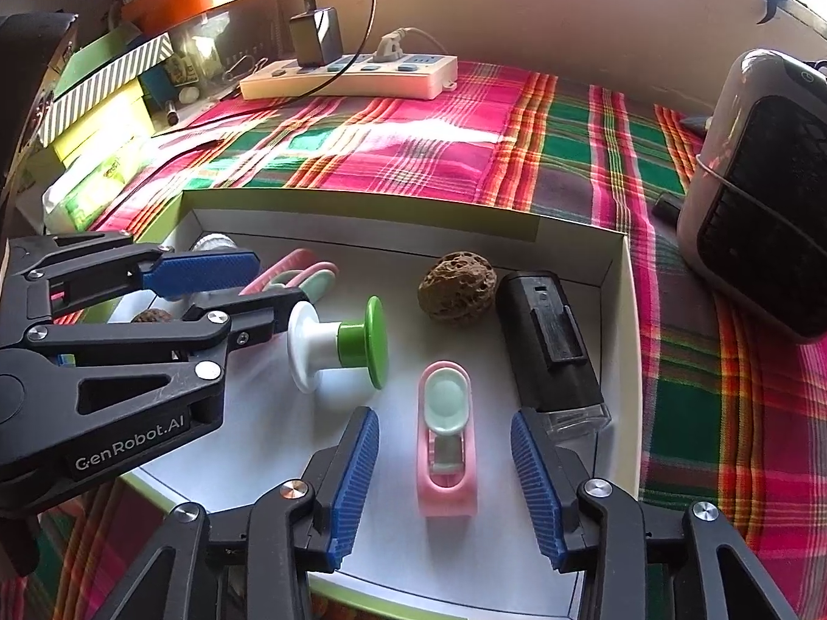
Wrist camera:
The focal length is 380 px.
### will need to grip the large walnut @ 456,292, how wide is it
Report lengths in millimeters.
Somewhere near 30 mm.

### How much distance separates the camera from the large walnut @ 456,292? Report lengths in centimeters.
13.6 cm from the camera.

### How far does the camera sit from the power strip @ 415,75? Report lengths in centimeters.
28.0 cm.

